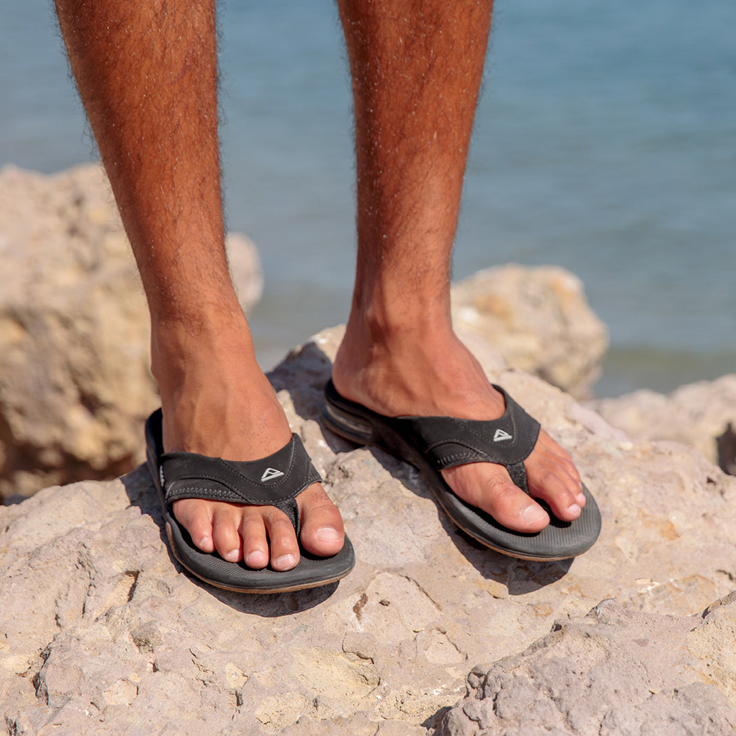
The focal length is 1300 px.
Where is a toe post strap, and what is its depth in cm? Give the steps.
Pixel: (240, 478)
Edges: (158, 476), (319, 479)
Apparent span = √((319 - 158)² + (479 - 476)²) = 161 px
True span ≈ 10.8 cm
Depth = focal length · true span / apparent span = 1300 · 10.8 / 161 = 87.2 cm
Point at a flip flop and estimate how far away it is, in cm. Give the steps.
Pixel: (467, 448)
Edges: (328, 388), (594, 540)
Apparent span = √((594 - 328)² + (540 - 388)²) = 306 px
True span ≈ 21.4 cm
Depth = focal length · true span / apparent span = 1300 · 21.4 / 306 = 90.9 cm
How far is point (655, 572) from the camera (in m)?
0.902
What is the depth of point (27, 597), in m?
0.850
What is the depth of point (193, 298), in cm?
87.6
